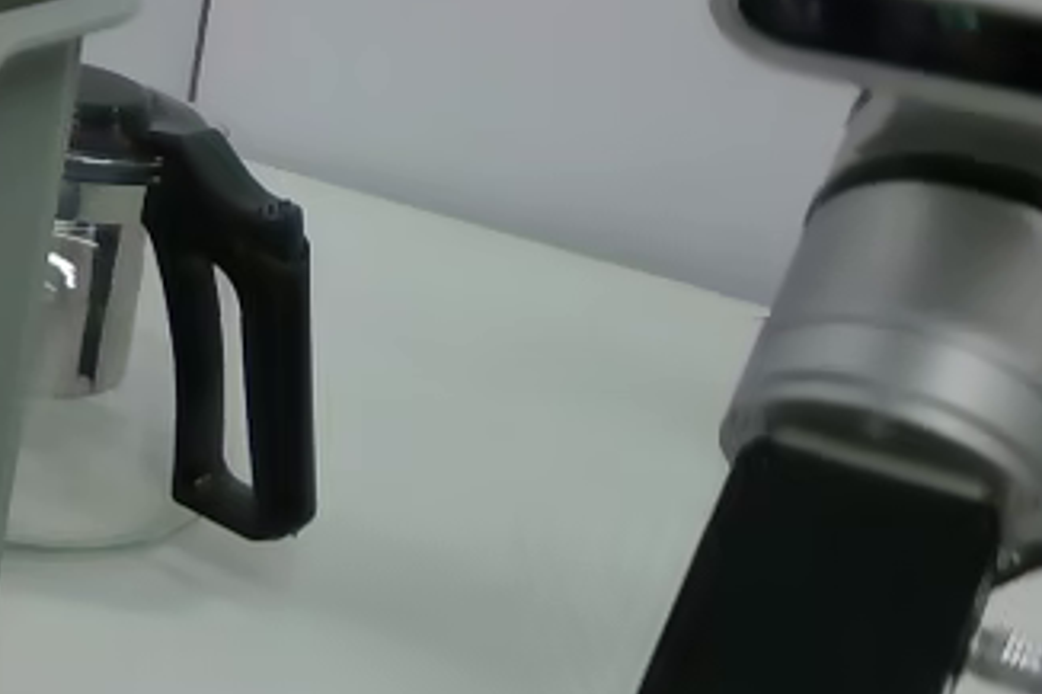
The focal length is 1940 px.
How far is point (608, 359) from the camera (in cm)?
75.8
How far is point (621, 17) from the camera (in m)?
0.862
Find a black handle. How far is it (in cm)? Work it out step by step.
Location: (215, 222)
Edge pixels: (216, 133), (258, 540)
Apparent span = sqrt((258 - 216)^2 + (540 - 133)^2) = 409 px
Actual span ≈ 10.9 cm
Depth = focal length * actual span / apparent span = 1940 * 10.9 / 409 = 51.7 cm
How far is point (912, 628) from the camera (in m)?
0.283
